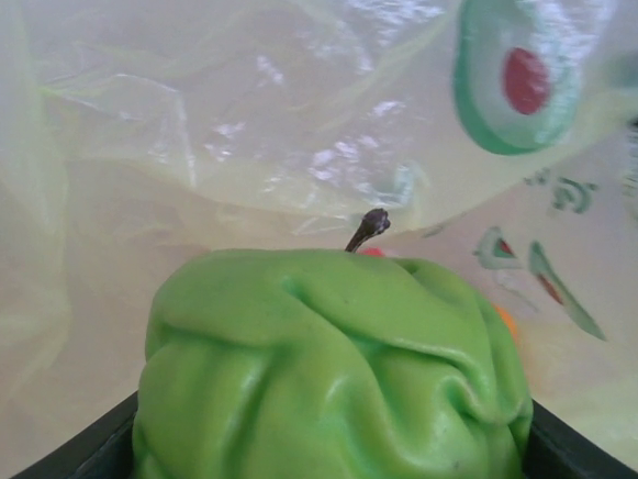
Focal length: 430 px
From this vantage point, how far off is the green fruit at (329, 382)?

About 63mm

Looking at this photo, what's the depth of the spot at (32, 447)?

About 245mm

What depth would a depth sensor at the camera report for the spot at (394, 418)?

About 64mm

